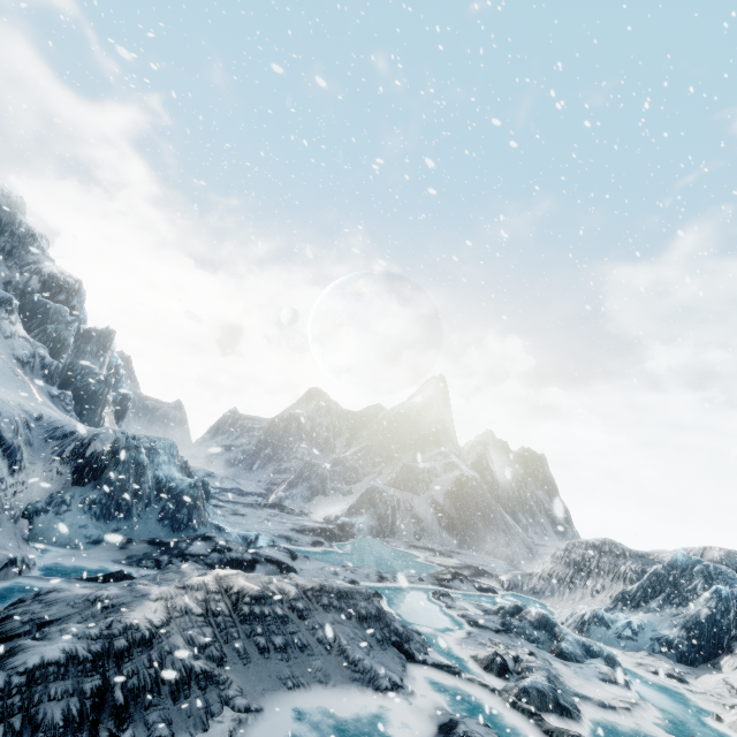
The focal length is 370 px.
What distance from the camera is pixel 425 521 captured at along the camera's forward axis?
159ft

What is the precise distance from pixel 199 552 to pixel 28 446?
986 cm

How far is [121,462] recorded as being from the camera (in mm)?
19609

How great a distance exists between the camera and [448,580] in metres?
24.4

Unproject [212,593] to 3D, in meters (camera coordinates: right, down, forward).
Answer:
(-4.25, 6.13, 10.04)

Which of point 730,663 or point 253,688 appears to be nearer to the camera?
point 253,688

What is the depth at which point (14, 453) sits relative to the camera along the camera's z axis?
16141mm

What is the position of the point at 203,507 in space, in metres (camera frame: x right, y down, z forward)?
(-9.73, 8.17, 21.70)

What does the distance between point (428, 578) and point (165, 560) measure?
1648 centimetres

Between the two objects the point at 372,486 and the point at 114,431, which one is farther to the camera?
the point at 372,486

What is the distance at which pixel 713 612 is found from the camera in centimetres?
1908

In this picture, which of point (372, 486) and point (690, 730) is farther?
point (372, 486)

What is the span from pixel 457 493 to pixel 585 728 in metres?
44.7

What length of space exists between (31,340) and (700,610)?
4710cm

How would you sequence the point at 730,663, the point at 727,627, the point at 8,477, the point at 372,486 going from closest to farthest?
the point at 8,477, the point at 730,663, the point at 727,627, the point at 372,486

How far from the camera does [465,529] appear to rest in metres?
49.1

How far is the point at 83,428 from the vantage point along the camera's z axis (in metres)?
20.4

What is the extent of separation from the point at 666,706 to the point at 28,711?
62.4 ft

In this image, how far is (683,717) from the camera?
1262 cm

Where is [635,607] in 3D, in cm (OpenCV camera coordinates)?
(1569, 1406, 2169)

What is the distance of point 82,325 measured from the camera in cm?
3425

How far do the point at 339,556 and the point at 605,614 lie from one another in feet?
55.3

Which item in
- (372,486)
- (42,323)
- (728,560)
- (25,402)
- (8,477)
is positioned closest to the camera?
(8,477)
